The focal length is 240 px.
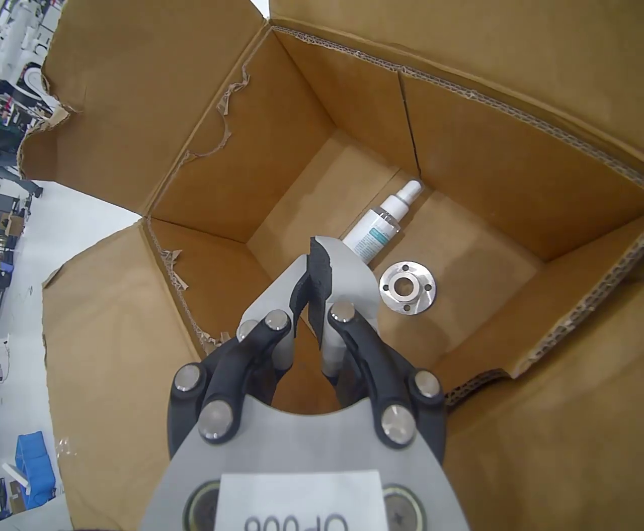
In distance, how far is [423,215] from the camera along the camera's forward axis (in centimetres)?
26.0

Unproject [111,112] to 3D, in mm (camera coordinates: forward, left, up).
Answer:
(190, 169, 121)

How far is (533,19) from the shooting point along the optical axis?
81 mm

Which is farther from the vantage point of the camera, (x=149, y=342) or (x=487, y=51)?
(x=149, y=342)

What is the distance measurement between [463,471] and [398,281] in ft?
0.582

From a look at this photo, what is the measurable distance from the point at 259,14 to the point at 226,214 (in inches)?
8.27

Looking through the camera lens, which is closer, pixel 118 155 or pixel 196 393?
pixel 196 393

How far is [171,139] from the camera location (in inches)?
8.86

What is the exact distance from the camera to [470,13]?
0.097 meters

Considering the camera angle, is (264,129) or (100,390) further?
(264,129)

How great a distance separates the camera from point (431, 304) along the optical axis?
24.2 cm

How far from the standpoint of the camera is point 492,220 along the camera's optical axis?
21.7cm

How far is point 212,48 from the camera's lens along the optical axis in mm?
198

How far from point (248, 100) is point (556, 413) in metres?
0.312

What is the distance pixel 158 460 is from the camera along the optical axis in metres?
0.141

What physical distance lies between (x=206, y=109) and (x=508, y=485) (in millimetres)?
324

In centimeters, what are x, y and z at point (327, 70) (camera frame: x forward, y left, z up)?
(20.6, -1.2, 16.5)

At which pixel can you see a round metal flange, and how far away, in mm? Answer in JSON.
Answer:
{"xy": [407, 288], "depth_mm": 254}

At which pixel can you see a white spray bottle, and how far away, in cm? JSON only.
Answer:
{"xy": [381, 230], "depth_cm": 24.9}
